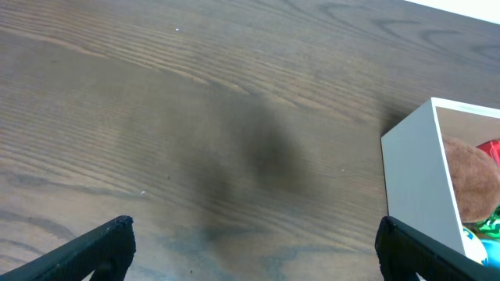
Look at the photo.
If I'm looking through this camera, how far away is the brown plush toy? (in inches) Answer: 10.5 inches
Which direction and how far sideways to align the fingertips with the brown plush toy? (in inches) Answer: Right 9.4 inches
